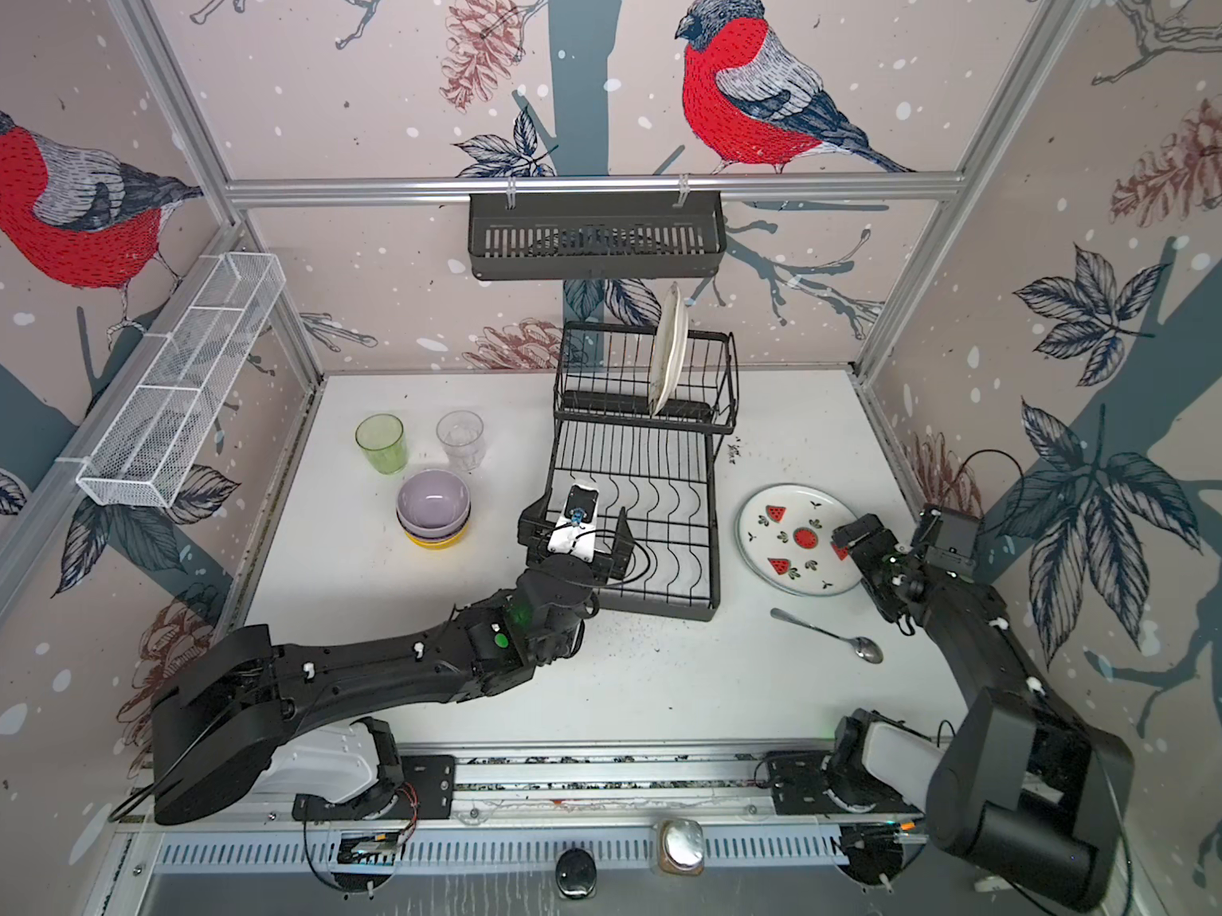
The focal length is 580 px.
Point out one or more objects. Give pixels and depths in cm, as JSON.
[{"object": "green glass cup", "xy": [381, 436], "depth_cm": 102.7}, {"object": "clear glass cup", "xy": [460, 432], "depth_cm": 108.6}, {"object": "lilac ceramic bowl", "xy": [435, 504], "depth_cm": 95.9}, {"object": "cream plate", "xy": [669, 358], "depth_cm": 76.7}, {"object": "black round knob", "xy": [575, 874], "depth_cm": 60.7}, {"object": "silver round button", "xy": [678, 840], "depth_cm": 62.2}]
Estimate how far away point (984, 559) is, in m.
0.93
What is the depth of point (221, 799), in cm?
42.8
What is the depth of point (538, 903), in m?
0.67
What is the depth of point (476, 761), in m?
0.78
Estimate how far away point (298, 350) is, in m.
1.20
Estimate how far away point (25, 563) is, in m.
0.57
